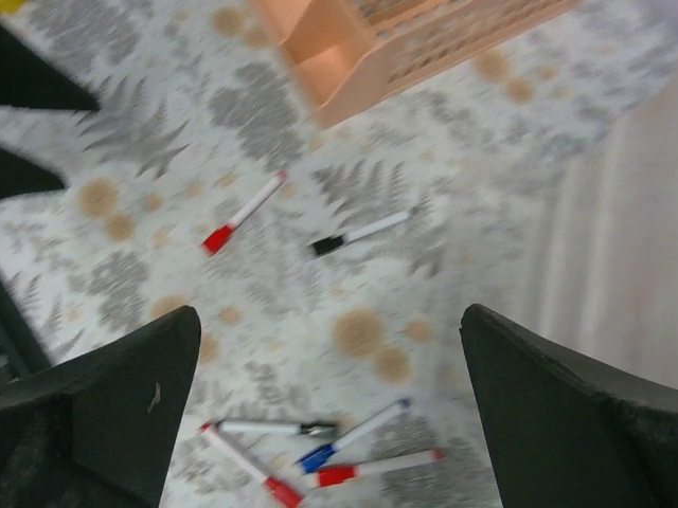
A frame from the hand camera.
Question: If an object at the centre and the red marker seen at <220, 235> were listed from left to right, would the red marker seen at <220, 235> be listed after or before the centre object?
a) after b) before
Answer: b)

Question: From which side should air be blown at the red marker seen at <220, 235> to move it away from the photo's middle, right or left?
a) left b) right
Answer: b)

Question: With y growing downward, would a filter keeping objects whose y is greater than the y of the red-capped marker seen at <333, 475> keep the red marker seen at <220, 235>?
a) yes b) no
Answer: b)

